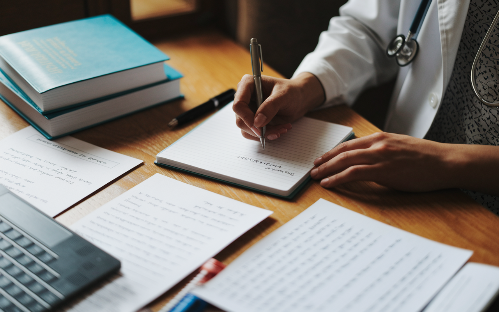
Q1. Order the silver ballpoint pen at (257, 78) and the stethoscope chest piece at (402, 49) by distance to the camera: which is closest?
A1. the silver ballpoint pen

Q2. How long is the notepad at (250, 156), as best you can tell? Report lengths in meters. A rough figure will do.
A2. 0.22 m

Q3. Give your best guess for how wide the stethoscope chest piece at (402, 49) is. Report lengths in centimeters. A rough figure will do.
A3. 4 cm

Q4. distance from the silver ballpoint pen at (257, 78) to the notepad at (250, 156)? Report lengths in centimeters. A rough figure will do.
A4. 9 cm

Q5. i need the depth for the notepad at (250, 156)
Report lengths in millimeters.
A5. 537 mm

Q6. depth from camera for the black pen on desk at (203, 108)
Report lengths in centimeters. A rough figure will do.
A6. 63 cm

